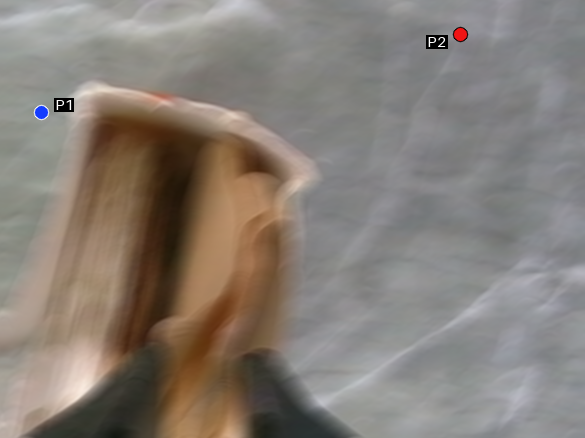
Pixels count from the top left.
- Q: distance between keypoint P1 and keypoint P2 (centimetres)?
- About 17.5 cm.
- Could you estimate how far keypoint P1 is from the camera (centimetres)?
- That's 26.6 cm.
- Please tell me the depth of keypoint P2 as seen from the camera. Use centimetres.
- Maybe 30.5 cm.
